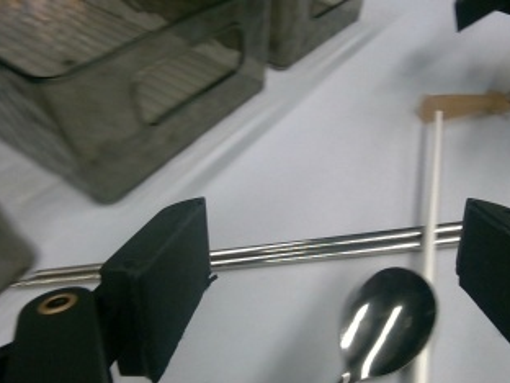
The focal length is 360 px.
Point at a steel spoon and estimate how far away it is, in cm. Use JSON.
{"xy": [389, 315], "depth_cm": 15.7}
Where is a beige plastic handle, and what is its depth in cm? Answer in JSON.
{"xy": [456, 105], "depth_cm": 27.1}
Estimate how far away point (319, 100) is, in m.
0.273
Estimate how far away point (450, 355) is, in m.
0.162
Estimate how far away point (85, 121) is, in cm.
15.0
